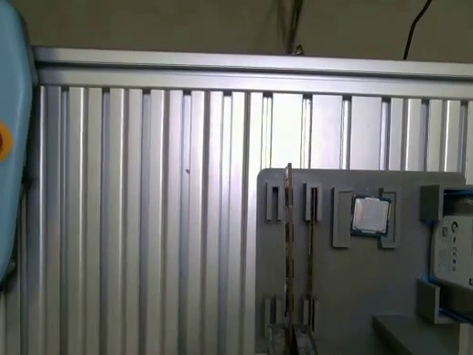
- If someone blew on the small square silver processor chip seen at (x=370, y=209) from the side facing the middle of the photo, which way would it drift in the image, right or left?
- right
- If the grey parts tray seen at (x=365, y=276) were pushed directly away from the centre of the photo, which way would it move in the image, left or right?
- right
